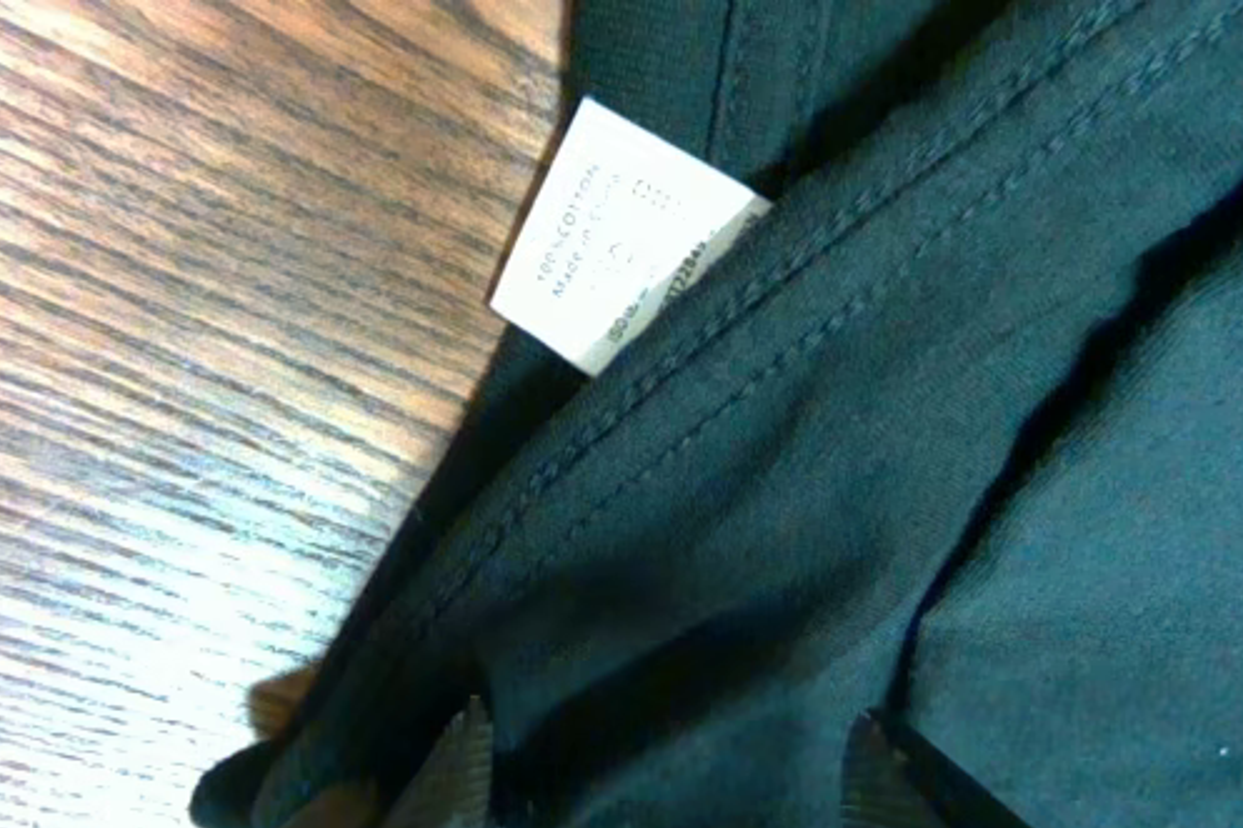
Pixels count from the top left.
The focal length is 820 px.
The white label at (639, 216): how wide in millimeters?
20 millimetres
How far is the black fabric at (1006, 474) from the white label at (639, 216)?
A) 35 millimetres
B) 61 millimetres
B) 61 millimetres
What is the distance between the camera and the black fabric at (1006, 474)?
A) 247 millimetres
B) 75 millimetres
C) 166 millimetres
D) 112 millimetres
D) 112 millimetres
